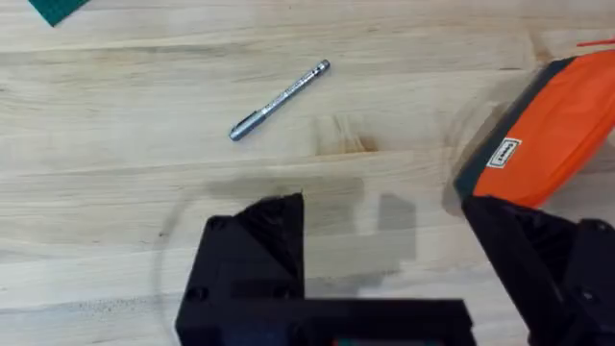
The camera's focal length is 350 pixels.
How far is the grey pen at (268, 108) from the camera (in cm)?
40.0
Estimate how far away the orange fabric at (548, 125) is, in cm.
35.4
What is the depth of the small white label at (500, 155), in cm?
37.9
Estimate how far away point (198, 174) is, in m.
0.391
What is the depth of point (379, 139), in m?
0.410
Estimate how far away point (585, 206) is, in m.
0.423
